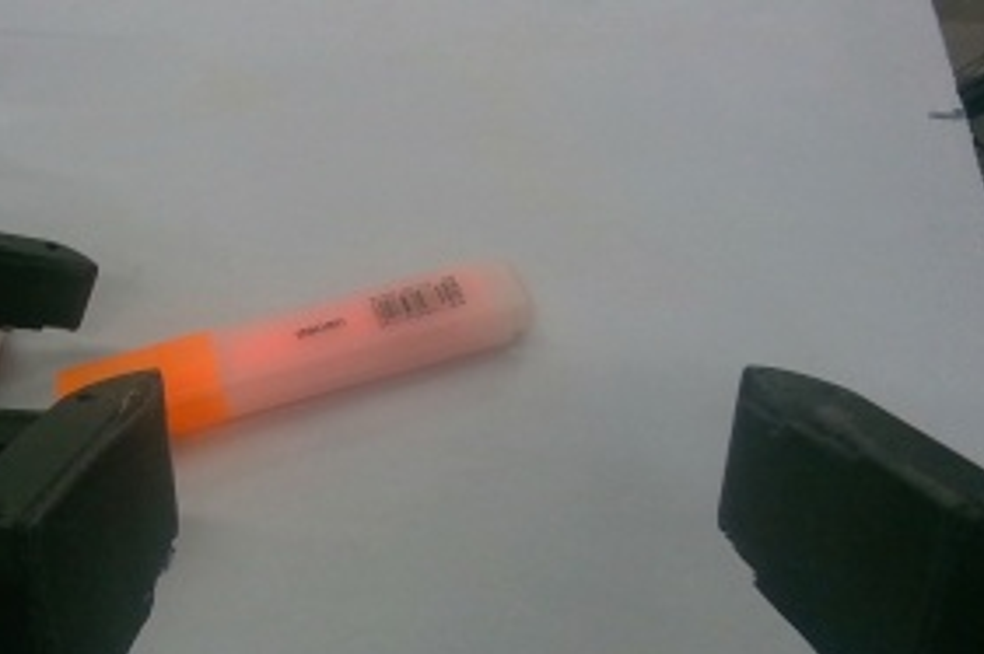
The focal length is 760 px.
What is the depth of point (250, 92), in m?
0.29
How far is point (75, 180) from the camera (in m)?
0.26
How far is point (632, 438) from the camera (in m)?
0.18
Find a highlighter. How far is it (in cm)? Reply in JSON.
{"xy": [243, 368], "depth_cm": 18.6}
